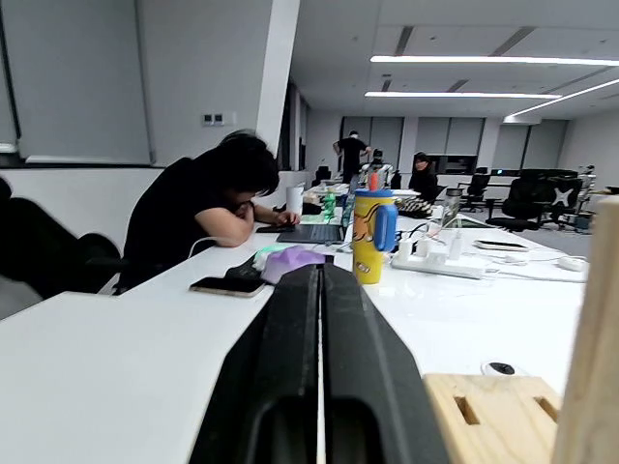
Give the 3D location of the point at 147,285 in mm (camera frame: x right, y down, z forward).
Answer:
(-350, 68, 609)

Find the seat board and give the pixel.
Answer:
(493,406)

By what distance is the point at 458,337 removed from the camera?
0.458 metres

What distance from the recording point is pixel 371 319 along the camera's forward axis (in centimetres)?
6.5

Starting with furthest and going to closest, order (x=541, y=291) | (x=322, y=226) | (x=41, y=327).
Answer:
(x=322, y=226), (x=541, y=291), (x=41, y=327)

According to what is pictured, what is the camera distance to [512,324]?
503 millimetres

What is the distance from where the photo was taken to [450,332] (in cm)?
47.4

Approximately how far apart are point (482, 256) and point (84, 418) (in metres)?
0.971

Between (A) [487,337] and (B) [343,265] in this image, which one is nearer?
(A) [487,337]

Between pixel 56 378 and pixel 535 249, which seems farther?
pixel 535 249

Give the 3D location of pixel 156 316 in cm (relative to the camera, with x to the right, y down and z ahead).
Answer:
(-26.6, 10.6, 48.9)

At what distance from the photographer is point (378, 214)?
609 mm

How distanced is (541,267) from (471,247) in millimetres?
220

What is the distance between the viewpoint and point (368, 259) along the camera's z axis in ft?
2.156

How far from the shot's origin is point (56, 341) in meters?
0.408

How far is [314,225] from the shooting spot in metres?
1.289

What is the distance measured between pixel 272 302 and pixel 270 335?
0.011 m

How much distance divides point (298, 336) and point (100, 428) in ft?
1.084
